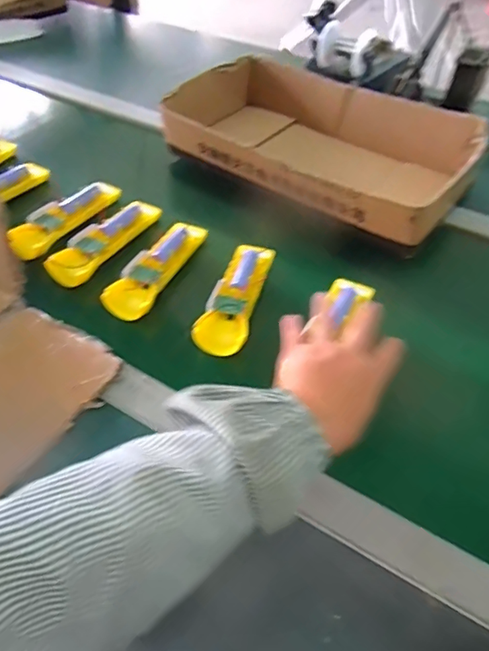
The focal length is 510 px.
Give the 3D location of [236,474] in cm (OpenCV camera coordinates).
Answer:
(-0.5, 9.2, 31.2)

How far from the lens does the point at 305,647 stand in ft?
1.128

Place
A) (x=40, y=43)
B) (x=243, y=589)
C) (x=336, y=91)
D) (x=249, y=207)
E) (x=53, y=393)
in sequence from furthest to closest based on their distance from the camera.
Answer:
(x=40, y=43), (x=249, y=207), (x=336, y=91), (x=53, y=393), (x=243, y=589)

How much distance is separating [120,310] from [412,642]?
0.392m

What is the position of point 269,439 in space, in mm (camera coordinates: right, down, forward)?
(16, 73, 323)

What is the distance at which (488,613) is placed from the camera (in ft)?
1.153

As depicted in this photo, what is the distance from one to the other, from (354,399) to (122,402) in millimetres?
222

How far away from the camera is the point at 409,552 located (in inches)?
14.96

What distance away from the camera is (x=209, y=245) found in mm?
902

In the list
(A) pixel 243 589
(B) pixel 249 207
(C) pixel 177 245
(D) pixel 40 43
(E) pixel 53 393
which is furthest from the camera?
(D) pixel 40 43

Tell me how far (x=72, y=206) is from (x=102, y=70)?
0.631 m

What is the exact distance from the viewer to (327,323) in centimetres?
43.5

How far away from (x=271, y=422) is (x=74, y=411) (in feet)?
0.700

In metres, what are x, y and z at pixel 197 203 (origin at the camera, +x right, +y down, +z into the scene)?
(-0.080, -0.209, 0.861)

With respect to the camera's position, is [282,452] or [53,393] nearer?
[282,452]

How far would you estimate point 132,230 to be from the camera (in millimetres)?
638

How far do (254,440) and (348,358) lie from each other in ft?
0.375

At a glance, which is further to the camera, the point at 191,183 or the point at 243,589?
the point at 191,183

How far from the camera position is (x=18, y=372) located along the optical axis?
49.5cm

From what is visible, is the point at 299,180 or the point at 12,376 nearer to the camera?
the point at 12,376

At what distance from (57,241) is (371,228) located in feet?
1.249

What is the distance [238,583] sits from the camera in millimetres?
363

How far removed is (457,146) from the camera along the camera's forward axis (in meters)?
0.704
